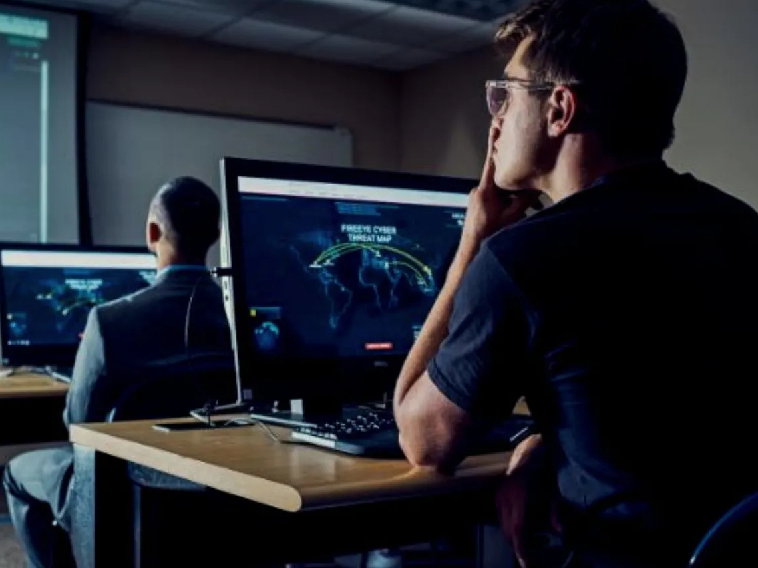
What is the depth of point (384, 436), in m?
1.397
